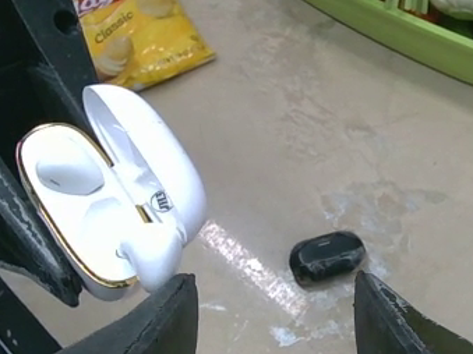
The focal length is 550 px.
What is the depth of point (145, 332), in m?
0.10
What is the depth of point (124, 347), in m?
0.09
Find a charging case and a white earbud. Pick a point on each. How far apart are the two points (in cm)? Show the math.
Charging case: at (130, 177), depth ~ 15.5 cm
White earbud: at (70, 170), depth ~ 15.0 cm
Offset across the image ~ 1.5 cm
Depth offset = 15.5 - 15.0 = 0.5 cm
Distance = sqrt(offset across the image**2 + depth offset**2) = sqrt(1.5**2 + 0.5**2) = 1.6 cm
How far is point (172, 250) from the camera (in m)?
0.14
